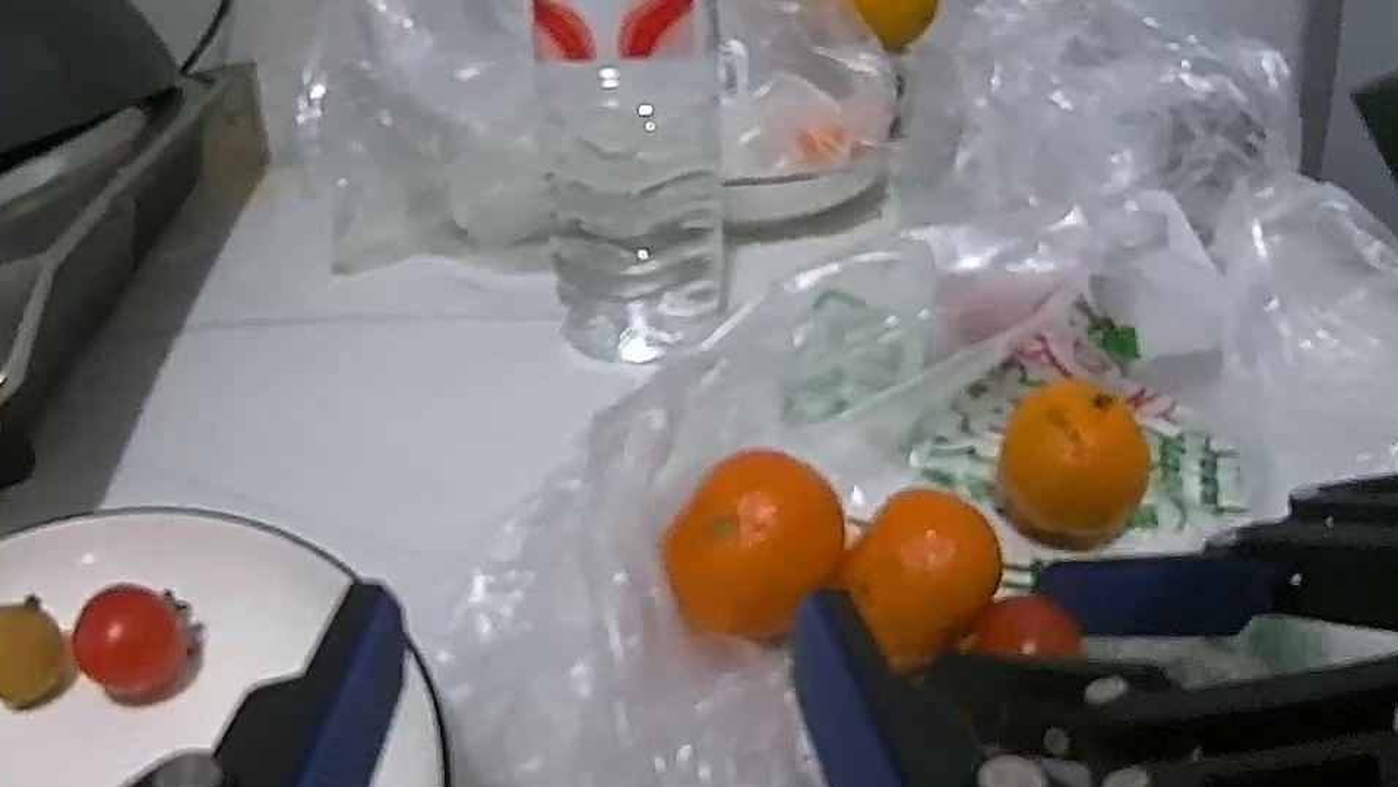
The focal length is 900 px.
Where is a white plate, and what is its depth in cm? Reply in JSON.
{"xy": [259, 590], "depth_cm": 19.7}
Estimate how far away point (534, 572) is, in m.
0.201
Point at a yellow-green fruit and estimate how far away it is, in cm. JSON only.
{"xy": [15, 642], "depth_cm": 17.6}
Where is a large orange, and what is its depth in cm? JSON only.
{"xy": [755, 537], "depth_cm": 18.7}
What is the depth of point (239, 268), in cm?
43.6
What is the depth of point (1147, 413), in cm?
24.9
